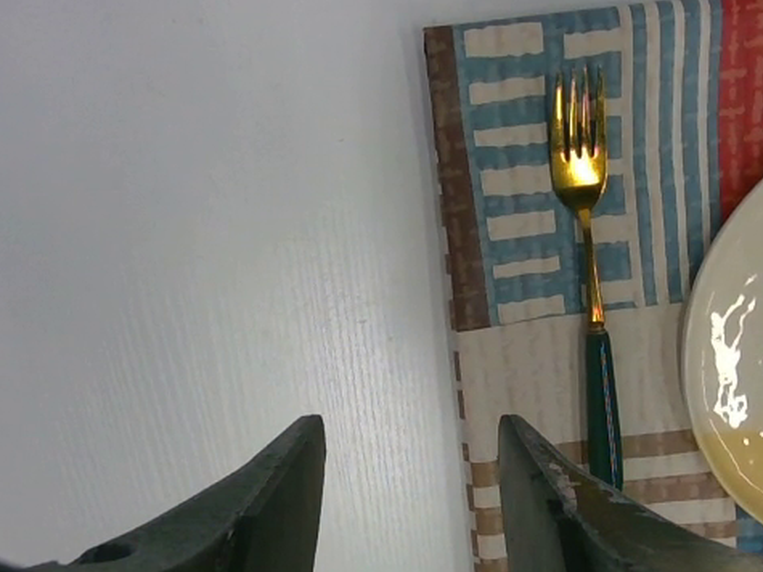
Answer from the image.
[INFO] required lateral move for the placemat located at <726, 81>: Right
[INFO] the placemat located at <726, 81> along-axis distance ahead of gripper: 17 centimeters
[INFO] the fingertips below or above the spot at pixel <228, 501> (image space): Above
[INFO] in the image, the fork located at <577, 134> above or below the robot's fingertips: Above
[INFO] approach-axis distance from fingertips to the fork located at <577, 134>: 16 centimeters
